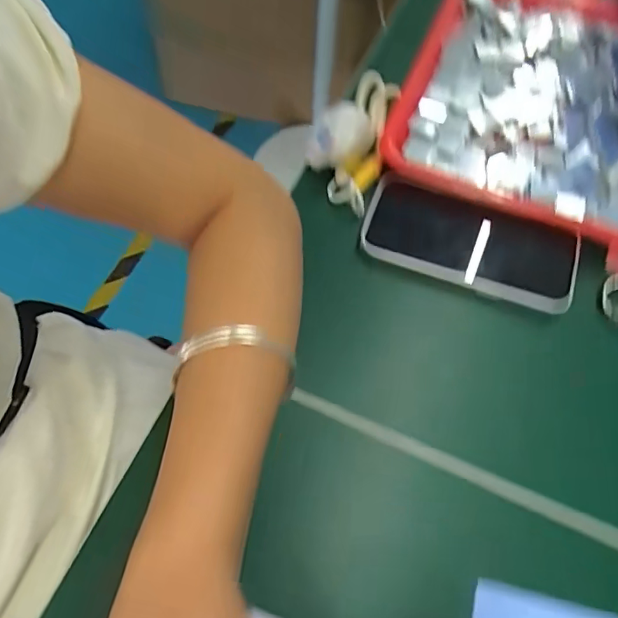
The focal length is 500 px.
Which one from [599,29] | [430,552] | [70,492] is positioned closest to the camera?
[430,552]

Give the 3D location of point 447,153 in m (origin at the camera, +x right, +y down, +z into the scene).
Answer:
(0.108, -0.122, 0.393)

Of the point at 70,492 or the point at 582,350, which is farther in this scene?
the point at 70,492

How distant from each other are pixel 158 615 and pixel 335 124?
1.072 ft

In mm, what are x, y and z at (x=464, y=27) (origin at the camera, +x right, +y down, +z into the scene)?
(134, -241, 430)

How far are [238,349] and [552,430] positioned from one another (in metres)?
0.248

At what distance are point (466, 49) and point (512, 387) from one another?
0.285 metres

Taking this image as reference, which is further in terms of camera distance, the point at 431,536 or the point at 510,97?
the point at 510,97

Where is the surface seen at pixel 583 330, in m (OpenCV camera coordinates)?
(0.185, 0.014, 0.339)

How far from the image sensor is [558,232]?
0.357m

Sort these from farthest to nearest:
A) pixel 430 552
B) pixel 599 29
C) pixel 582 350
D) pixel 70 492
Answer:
pixel 599 29, pixel 70 492, pixel 582 350, pixel 430 552

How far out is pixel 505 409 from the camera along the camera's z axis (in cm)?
37.0

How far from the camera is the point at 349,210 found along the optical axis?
38.1cm

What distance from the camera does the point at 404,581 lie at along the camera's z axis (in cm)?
30.6

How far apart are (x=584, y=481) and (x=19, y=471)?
1.305 ft

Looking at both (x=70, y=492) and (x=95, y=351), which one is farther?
(x=95, y=351)

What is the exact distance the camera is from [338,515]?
1.033 feet

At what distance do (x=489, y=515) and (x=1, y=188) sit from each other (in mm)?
307

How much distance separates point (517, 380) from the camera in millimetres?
362

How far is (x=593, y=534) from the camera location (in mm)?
291

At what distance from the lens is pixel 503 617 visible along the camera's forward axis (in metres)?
0.263

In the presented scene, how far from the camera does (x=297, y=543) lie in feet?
1.032

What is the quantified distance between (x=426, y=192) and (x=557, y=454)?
0.210 metres
